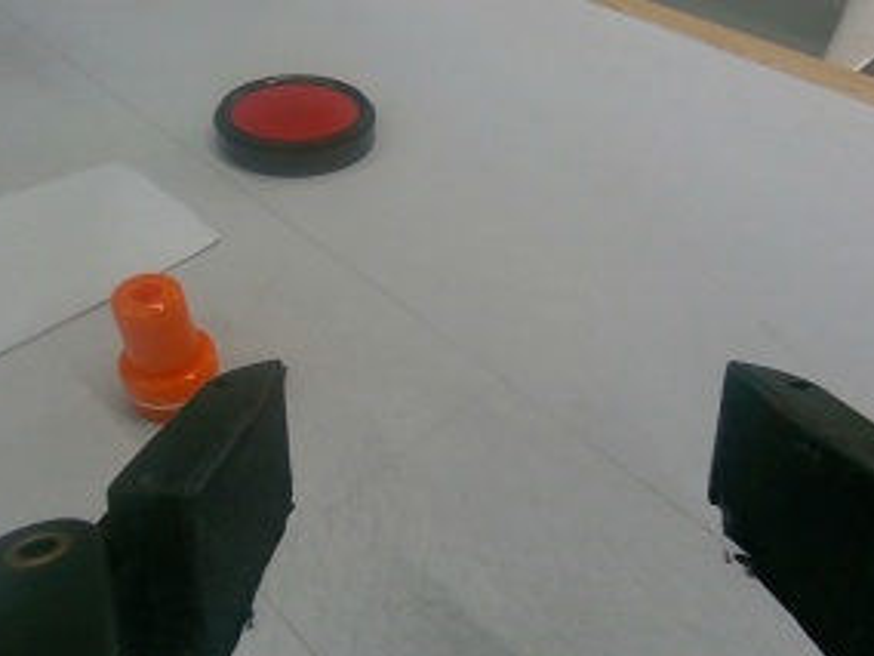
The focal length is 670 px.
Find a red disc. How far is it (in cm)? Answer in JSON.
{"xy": [300, 112], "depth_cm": 29.1}
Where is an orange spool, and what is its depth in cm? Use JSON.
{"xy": [167, 358], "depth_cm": 17.5}
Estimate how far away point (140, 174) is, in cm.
27.4
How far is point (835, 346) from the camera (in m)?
0.22
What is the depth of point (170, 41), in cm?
36.4
